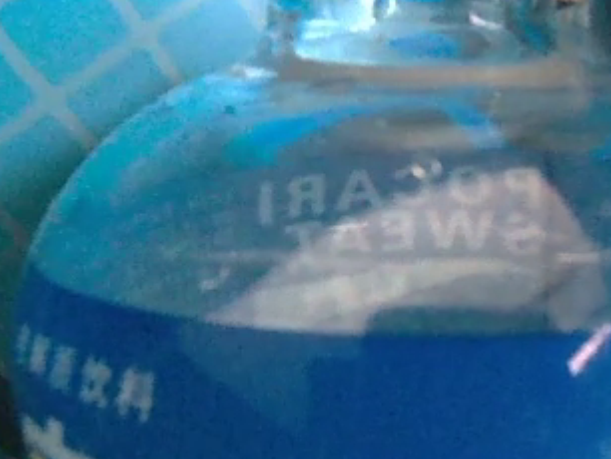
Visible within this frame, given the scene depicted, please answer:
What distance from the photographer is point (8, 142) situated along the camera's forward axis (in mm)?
268

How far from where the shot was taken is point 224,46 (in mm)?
288

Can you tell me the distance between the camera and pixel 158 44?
10.91 inches

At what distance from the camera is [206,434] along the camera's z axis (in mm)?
48

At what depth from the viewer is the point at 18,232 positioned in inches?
11.12

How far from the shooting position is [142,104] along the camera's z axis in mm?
283

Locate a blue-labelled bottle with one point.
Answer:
[414,414]
